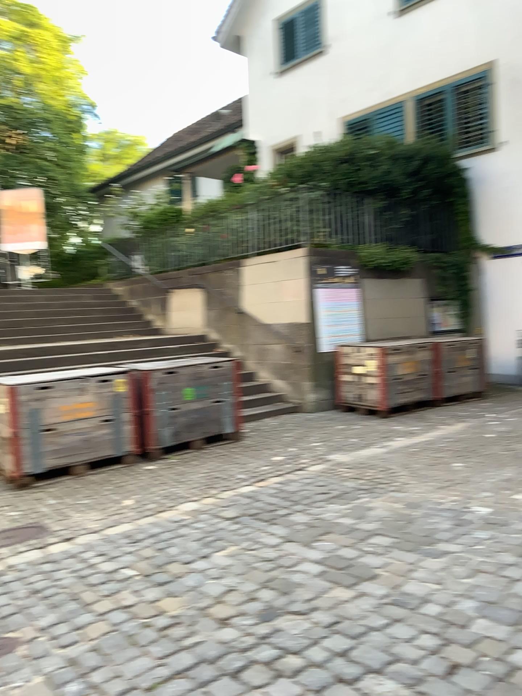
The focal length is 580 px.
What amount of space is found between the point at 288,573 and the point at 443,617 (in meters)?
0.87

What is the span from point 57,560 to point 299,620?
1.72 m

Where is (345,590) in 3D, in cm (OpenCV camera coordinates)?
(42, 122, 284)

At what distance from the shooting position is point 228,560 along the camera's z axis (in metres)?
3.35

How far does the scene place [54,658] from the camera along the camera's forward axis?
2.47 m

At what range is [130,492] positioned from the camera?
16.2 ft

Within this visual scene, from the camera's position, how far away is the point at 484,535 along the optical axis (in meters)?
3.37

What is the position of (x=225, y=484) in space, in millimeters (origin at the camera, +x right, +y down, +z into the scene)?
(-294, 1231, 4961)

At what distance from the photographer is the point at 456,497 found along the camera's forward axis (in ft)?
13.5

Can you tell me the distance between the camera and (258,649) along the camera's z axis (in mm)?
2381

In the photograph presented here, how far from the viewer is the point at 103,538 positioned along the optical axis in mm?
3871

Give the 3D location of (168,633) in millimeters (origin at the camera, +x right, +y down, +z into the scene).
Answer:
(-410, 1315, 2596)

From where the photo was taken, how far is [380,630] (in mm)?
2434

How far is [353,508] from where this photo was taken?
4047mm
